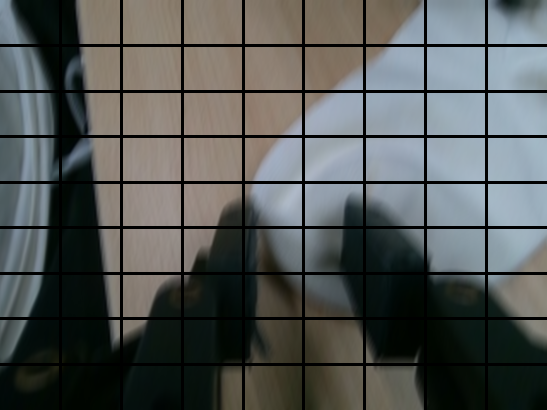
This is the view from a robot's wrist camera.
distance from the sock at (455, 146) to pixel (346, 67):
5 cm.
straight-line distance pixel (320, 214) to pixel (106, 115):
9 cm.
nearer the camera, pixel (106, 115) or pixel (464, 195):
Pixel (464, 195).
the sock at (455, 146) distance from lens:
11 cm.
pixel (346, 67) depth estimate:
14 cm.
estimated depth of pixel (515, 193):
10 cm.
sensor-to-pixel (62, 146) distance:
20 cm.
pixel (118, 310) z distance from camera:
11 cm.
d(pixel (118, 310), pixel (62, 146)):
13 cm.
